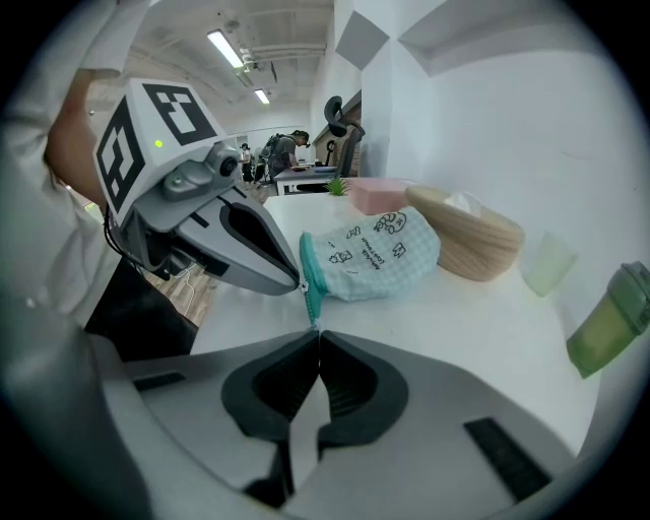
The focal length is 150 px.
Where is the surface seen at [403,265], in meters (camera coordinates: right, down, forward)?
(0.091, 0.011, 0.166)

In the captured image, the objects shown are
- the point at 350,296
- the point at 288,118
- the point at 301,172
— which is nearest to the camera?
the point at 350,296

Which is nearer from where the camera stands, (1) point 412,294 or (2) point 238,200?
(2) point 238,200

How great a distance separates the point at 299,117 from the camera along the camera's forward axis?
3508 millimetres

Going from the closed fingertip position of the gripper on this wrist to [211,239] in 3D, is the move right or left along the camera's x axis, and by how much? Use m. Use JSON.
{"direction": "left", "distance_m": 0.068}

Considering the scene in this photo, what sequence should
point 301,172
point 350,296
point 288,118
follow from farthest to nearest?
point 288,118 > point 301,172 > point 350,296

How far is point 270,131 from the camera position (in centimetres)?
361.4

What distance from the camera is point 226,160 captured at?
3.80 inches

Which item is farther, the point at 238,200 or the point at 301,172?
the point at 301,172

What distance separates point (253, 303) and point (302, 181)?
1360mm

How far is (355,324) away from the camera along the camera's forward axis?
136 mm

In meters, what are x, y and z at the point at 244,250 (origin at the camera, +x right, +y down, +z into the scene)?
(-0.059, -0.005, 0.105)

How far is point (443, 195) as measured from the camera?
24.8 cm

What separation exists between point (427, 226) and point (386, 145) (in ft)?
2.05

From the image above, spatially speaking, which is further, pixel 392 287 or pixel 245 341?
pixel 392 287

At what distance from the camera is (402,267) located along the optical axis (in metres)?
0.17

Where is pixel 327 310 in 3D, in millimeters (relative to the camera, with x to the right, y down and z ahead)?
(3, 54, 149)

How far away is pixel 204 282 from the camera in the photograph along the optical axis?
117.8cm

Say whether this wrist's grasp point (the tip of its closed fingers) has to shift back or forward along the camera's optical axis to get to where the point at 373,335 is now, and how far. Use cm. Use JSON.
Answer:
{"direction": "forward", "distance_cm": 2.0}

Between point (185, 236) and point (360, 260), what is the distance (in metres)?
0.18

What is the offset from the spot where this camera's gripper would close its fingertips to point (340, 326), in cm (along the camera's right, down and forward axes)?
(2.2, 1.2, 2.9)

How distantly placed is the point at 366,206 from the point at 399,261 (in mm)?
227

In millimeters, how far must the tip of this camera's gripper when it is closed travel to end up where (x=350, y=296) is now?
61

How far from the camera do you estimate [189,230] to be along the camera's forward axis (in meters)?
0.08

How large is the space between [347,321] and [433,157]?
2.479 feet

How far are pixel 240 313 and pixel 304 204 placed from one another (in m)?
0.35

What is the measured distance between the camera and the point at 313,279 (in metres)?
0.16
